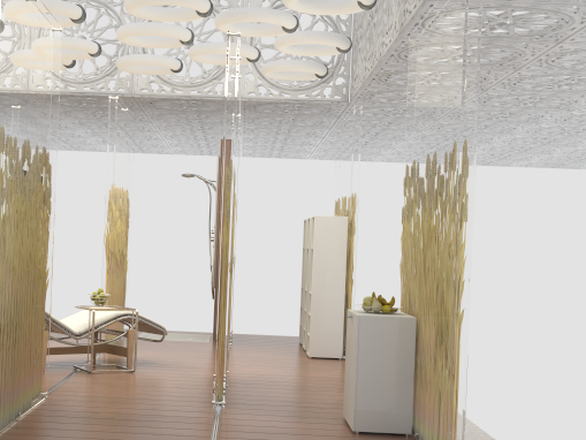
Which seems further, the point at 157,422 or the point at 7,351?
the point at 157,422

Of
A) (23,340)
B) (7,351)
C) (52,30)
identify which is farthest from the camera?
(52,30)

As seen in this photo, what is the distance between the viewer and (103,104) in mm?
12338

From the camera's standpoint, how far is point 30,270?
629 cm

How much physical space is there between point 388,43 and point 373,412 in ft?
11.9

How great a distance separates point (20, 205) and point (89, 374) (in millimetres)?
2797

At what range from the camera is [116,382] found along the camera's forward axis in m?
7.96

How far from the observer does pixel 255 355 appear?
10595mm

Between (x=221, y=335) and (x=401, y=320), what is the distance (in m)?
1.40

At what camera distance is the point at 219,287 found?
704 centimetres

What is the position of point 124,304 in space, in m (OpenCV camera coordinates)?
(-1.94, 0.98, 11.67)

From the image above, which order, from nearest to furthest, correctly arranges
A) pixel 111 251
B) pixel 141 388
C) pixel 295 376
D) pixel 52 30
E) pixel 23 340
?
pixel 23 340 < pixel 52 30 < pixel 141 388 < pixel 295 376 < pixel 111 251

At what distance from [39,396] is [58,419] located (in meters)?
0.61

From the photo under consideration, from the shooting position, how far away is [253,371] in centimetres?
920

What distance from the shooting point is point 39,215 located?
21.4 feet

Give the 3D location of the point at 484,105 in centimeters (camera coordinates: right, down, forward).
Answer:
(209, -126, 1159)

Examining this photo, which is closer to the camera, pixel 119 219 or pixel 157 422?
pixel 157 422

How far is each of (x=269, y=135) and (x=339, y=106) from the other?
10.8ft

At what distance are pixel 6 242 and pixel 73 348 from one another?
3527 millimetres

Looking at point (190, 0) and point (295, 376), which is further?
point (295, 376)

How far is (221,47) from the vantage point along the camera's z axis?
9.98m

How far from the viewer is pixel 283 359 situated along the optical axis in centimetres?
1029

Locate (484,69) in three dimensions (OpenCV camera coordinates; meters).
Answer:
(1.70, -1.34, 9.40)
